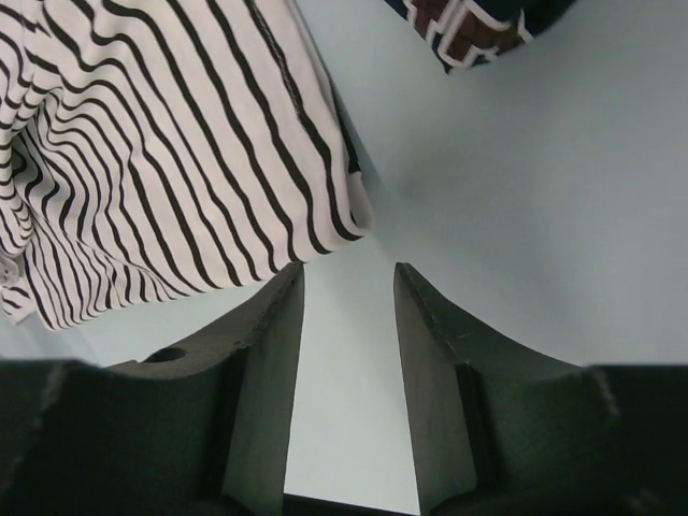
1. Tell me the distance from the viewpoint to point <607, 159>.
0.138 metres.
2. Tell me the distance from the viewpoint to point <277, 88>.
0.197 metres.
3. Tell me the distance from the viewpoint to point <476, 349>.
0.079 metres.
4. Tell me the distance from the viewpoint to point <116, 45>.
0.246 metres.
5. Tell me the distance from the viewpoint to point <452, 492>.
0.075 metres.
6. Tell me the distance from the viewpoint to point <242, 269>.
0.251 metres.
